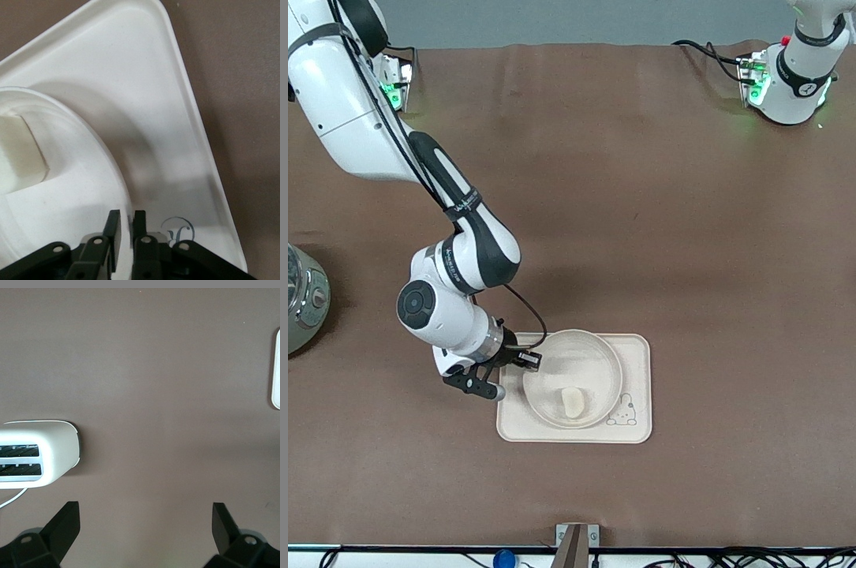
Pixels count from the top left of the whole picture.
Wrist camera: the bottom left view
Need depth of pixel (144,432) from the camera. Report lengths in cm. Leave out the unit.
62.7
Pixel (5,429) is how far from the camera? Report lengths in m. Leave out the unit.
0.510
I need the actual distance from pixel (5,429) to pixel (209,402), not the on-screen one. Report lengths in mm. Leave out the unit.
490
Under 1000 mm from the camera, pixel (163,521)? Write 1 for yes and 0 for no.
1
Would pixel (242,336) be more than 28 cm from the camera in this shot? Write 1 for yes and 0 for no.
1
